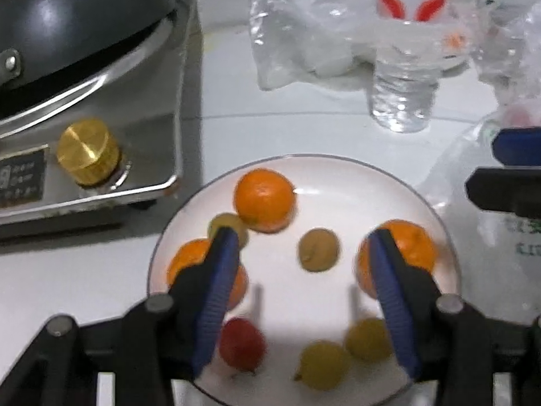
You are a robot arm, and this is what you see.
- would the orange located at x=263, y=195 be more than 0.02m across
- yes
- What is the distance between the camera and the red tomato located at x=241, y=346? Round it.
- 0.15m
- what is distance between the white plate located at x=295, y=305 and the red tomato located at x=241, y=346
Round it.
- 0.05m
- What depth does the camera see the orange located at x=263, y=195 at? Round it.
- 0.21m
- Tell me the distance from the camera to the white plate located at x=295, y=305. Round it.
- 0.19m
